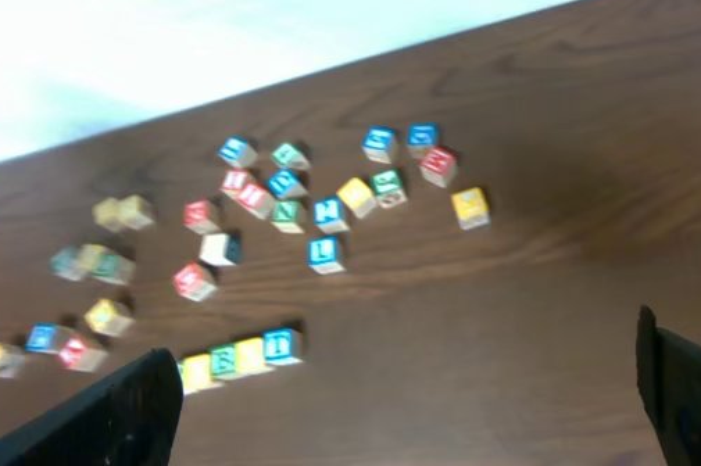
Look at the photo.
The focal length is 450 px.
Along the camera's viewing axis, the yellow block near (354, 193) is 52.0cm out.
The horizontal offset in the image from the tool tip to the yellow block near (354, 193) is 5.3cm left.
